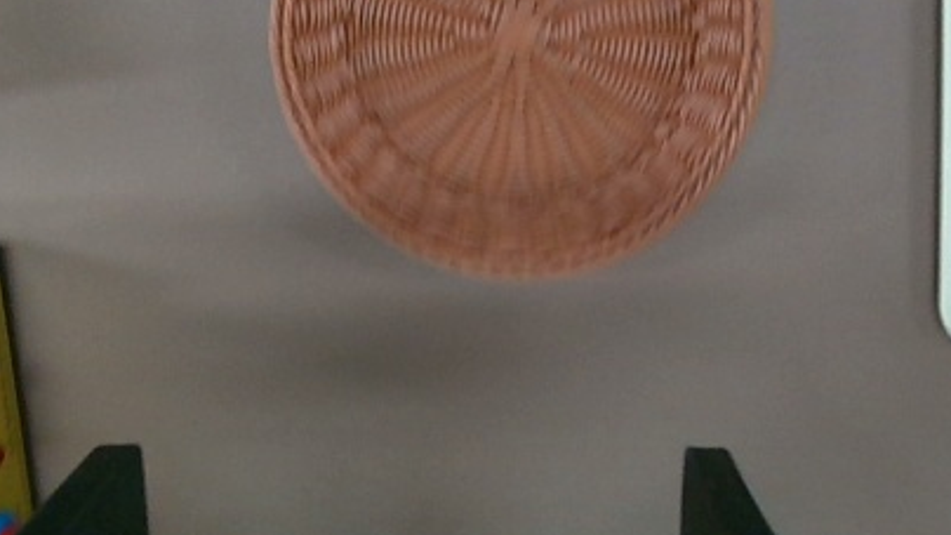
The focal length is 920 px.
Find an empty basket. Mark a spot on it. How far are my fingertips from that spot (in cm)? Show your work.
Where the fingertips would meet: at (421, 460), depth ≈ 16.3 cm
Empty basket: at (521, 27), depth ≈ 57.9 cm
Forward = object depth - fingertip depth = 57.9 - 16.3 = 41.6 cm
Right of the fingertips ≈ 3.3 cm
Down from the fingertips ≈ -14.1 cm
Distance = √(forward² + right² + down²) = √(41.6² + 3.3² + (-14.1)²) = 44.0 cm
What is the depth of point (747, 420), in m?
0.63
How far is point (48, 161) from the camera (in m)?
0.62
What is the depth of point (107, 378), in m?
0.65
